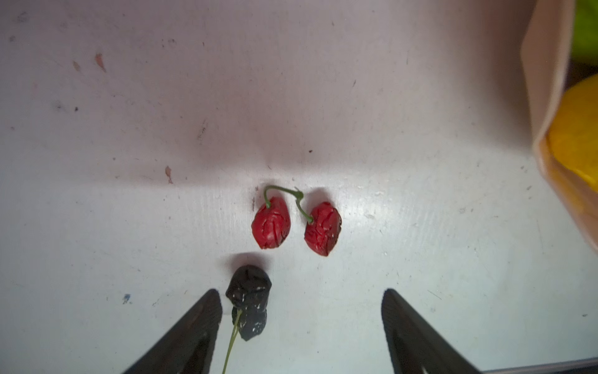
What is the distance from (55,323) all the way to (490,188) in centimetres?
35.7

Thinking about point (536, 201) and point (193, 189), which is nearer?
point (193, 189)

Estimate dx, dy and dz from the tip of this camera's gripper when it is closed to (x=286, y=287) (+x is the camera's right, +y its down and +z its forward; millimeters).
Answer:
(-10, 31, 82)

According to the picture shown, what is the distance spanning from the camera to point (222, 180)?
14.0 cm

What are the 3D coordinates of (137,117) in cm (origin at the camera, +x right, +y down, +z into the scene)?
(-9.5, -3.6, 12.3)

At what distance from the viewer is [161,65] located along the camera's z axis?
0.115m

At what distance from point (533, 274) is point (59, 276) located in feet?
1.325

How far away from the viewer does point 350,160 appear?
144 mm

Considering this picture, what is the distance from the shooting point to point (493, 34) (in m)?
0.125

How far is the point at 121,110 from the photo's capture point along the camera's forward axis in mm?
120

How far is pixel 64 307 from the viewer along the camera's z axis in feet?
0.532

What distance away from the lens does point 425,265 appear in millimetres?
183

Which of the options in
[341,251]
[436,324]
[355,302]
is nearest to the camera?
[341,251]

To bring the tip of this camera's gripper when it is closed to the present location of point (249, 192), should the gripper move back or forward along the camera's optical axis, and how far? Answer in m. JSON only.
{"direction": "forward", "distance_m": 0.051}

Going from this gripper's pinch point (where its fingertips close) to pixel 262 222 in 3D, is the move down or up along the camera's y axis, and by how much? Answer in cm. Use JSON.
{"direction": "up", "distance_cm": 2.8}

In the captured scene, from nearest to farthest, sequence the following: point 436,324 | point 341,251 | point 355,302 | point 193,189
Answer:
1. point 193,189
2. point 341,251
3. point 355,302
4. point 436,324

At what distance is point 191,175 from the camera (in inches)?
5.39

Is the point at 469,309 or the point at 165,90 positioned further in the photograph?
the point at 469,309

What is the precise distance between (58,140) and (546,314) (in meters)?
0.446

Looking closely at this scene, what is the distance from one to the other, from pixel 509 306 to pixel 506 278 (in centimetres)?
3.9

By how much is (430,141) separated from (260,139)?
4.57 inches

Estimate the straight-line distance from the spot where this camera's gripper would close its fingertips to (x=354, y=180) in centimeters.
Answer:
8.6

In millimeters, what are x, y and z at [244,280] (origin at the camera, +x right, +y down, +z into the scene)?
(-39, 64, 149)

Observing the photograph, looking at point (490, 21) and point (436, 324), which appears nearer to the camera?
point (490, 21)

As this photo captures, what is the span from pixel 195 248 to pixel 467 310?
0.261 meters

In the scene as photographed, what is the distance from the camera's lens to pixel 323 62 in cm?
12.2

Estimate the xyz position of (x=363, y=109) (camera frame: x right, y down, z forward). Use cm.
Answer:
(4.0, -4.4, 13.3)
